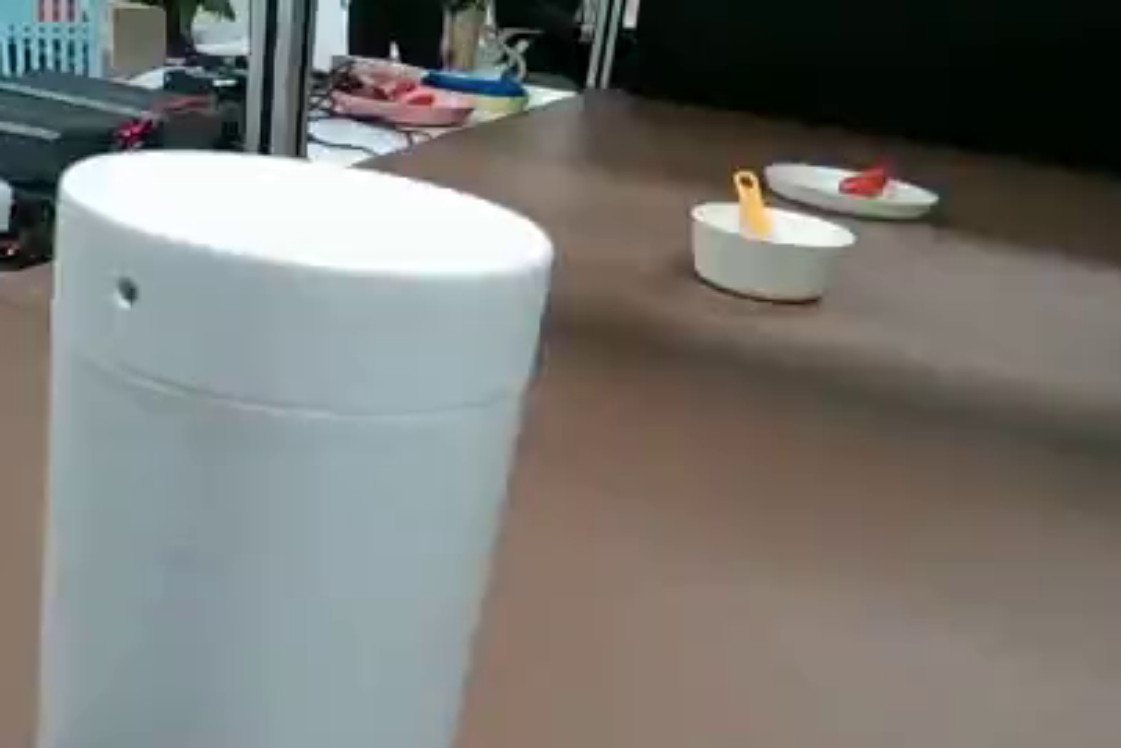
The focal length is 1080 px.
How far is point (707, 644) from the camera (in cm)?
37.0
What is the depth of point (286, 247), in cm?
10.9
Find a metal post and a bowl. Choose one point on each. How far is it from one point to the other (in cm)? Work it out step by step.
Metal post: at (280, 48), depth ≈ 83.1 cm
Bowl: at (790, 267), depth ≈ 75.6 cm
Gap across the image ≈ 41.1 cm
Depth gap = 83.1 - 75.6 = 7.5 cm
Distance = sqrt(gap across the image^2 + depth gap^2) = sqrt(41.1^2 + 7.5^2) = 41.8 cm
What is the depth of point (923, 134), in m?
1.72
